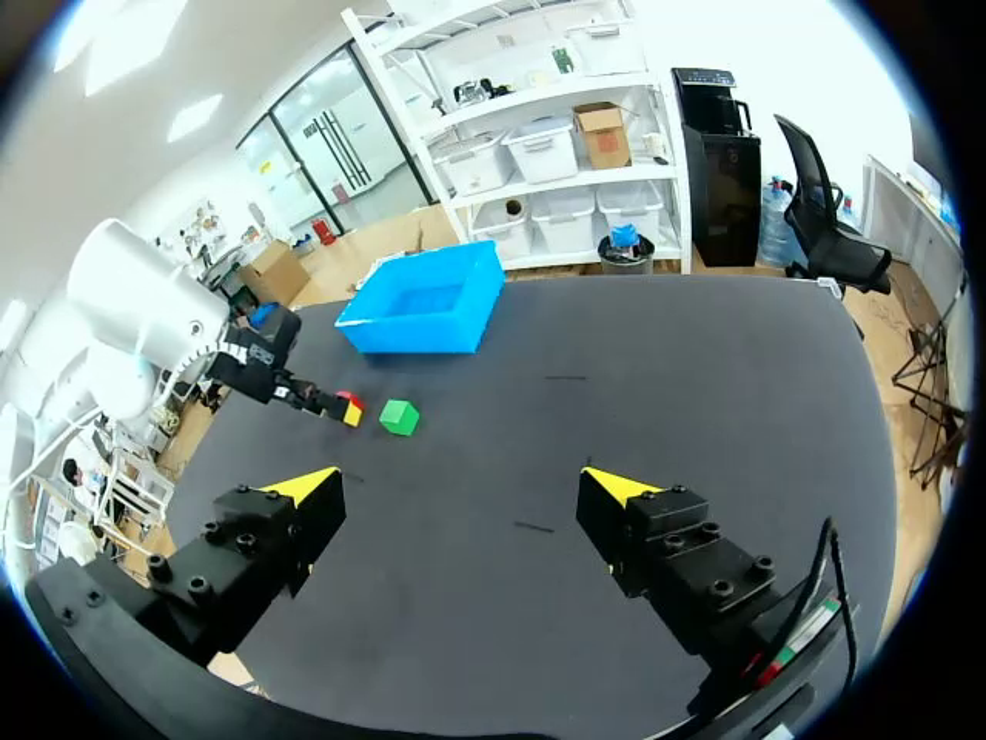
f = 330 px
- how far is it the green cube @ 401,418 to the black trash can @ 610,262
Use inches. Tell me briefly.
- The 3D distance between the green cube @ 401,418 and the black trash can @ 610,262 comes to 46.0 inches.
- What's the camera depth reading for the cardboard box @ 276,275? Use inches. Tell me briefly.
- The cardboard box @ 276,275 sits 120.4 inches from the camera.
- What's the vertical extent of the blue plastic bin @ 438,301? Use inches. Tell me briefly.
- In this pose, the height of the blue plastic bin @ 438,301 is 2.9 inches.
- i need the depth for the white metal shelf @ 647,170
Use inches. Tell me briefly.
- From where the picture was taken, the white metal shelf @ 647,170 is about 39.8 inches away.
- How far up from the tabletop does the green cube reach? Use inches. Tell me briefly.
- The green cube stands 1.1 inches high.
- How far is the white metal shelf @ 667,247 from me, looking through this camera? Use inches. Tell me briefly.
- The white metal shelf @ 667,247 appears at a camera distance of 49.9 inches.
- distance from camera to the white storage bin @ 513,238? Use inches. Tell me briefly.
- In camera coordinates, the white storage bin @ 513,238 has a depth of 60.9 inches.
